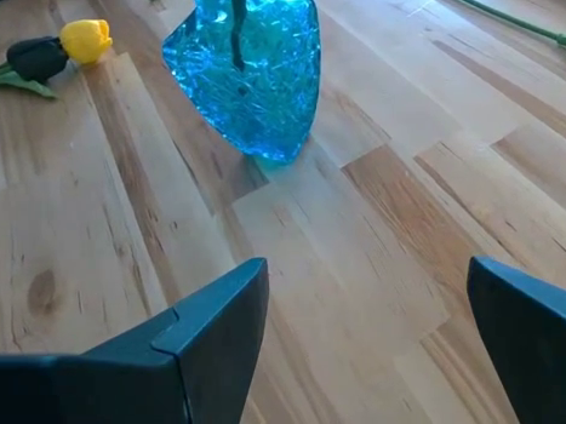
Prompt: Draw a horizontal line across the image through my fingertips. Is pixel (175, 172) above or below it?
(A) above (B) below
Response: A

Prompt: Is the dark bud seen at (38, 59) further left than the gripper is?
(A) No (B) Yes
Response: B

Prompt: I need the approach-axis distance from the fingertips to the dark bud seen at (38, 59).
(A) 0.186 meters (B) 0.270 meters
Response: B

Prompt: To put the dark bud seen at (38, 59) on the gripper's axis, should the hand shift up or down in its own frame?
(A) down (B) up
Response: B

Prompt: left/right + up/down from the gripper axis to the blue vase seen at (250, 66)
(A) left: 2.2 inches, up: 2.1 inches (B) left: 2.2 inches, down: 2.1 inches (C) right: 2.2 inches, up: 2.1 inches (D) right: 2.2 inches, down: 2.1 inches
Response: A

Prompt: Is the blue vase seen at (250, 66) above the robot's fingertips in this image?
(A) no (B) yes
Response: B

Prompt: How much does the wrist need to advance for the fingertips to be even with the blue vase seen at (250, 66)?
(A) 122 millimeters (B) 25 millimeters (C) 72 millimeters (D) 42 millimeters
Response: A

